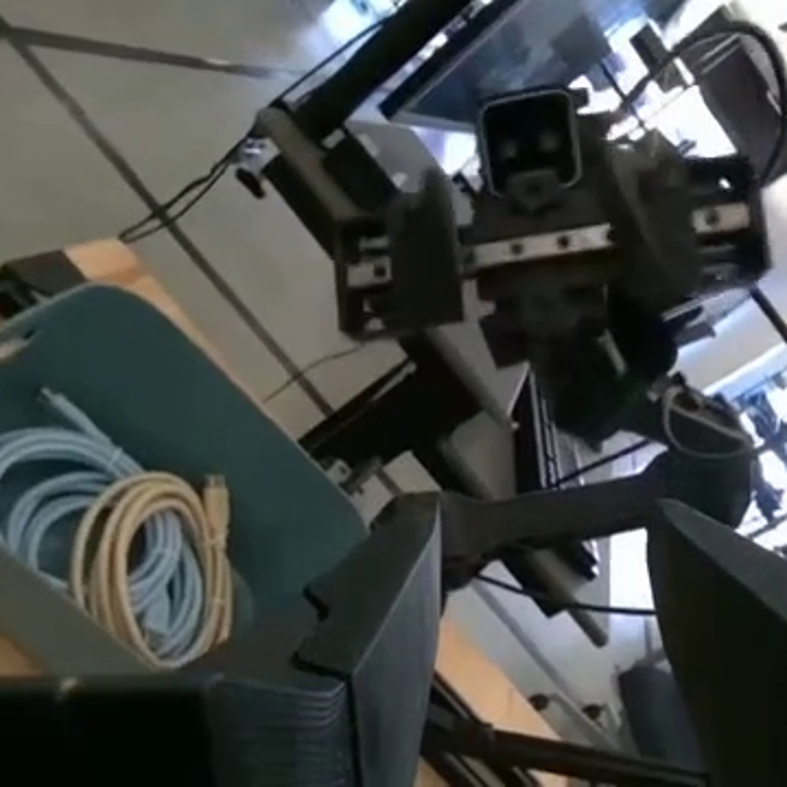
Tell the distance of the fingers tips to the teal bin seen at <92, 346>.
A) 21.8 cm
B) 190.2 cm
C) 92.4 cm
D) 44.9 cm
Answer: D)
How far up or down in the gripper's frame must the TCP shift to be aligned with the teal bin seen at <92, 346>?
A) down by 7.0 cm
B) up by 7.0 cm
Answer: A)
